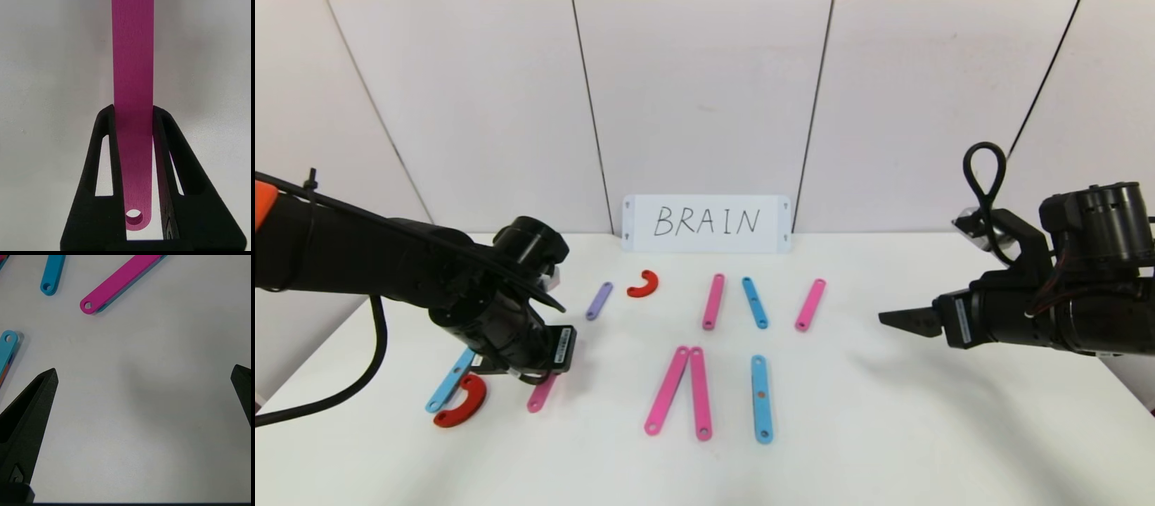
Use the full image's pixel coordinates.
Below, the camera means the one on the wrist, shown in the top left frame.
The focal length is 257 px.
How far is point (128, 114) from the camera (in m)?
0.12
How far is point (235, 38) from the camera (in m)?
0.14
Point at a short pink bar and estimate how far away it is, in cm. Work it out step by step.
Position in the image: (133, 103)
Edges: (114, 108), (153, 108)
Apparent span = 153 - 114 = 39 px
Actual span: about 1.8 cm
Distance from the camera = focal length * actual span / apparent span = 257 * 1.8 / 39 = 11.9 cm
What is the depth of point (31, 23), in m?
0.13
